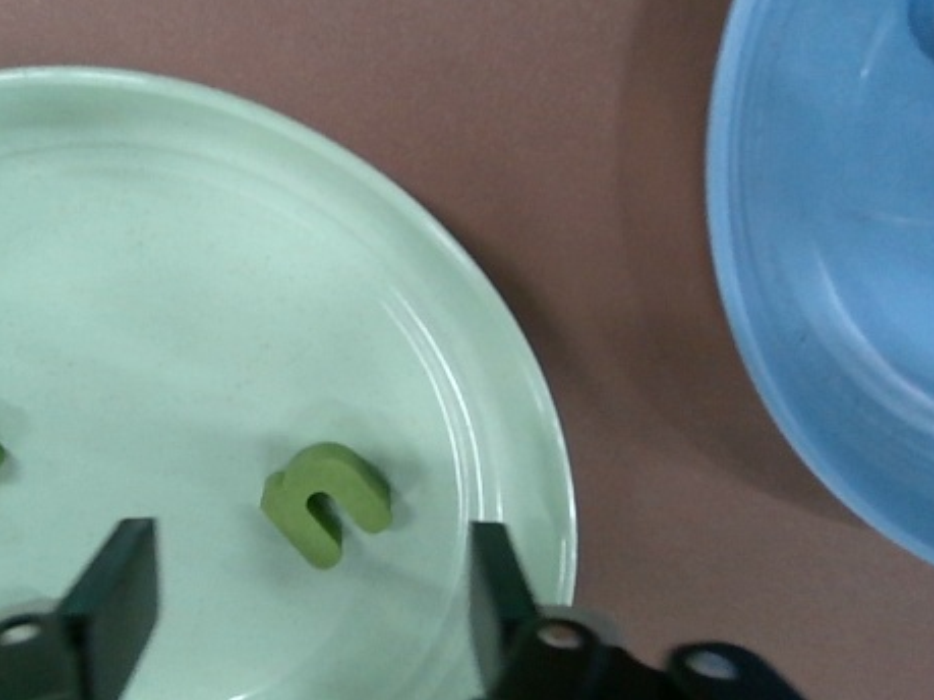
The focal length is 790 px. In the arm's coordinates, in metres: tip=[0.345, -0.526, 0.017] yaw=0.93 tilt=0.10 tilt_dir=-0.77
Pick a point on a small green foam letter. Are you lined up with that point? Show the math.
Small green foam letter: at (328, 473)
Spot straight below the gripper: (315, 552)
Error right in the image ≈ 0.004 m
Error up in the image ≈ 0.019 m
Image right, in the arm's axes = (cos(yaw), sin(yaw)) = (cos(0.93), sin(0.93)) = (0.598, 0.802)
Image up, in the arm's axes = (-sin(yaw), cos(yaw)) = (-0.802, 0.598)
Move = error right × image right + error up × image up = 0.004 × (0.598, 0.802) + 0.019 × (-0.802, 0.598) = (-0.013, 0.015) m
New position = tip + move = (0.345, -0.526) + (-0.013, 0.015) = (0.332, -0.511) m
Distance to move = √((-0.013)² + 0.015²) = 0.01985 m
Lined up (within 0.02 m)? 0.01985 < 0.02, so yes
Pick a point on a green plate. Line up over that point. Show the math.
Green plate: at (125, 269)
Spot straight below the gripper: (315, 552)
Error right in the image ≈ -0.040 m
Error up in the image ≈ 0.064 m
Image right, in the arm's axes = (cos(yaw), sin(yaw)) = (cos(0.93), sin(0.93)) = (0.598, 0.802)
Image up, in the arm's axes = (-sin(yaw), cos(yaw)) = (-0.802, 0.598)
Move = error right × image right + error up × image up = -0.040 × (0.598, 0.802) + 0.064 × (-0.802, 0.598) = (-0.075, 0.006) m
New position = tip + move = (0.345, -0.526) + (-0.075, 0.006) = (0.270, -0.520) m
Distance to move = √((-0.075)² + 0.006²) = 0.075 m
Lined up before moving (within 0.02 m)? 0.075 ≥ 0.02, so no
